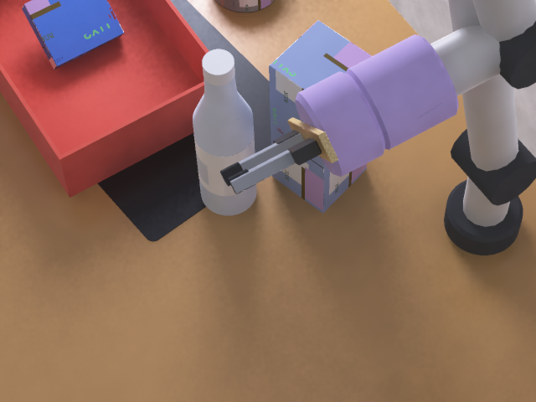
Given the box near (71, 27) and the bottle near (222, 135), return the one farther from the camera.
I think the box.
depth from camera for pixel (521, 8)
Pixel (521, 8) sits about 1.06m away.
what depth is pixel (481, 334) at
I'd estimate 1.42m.
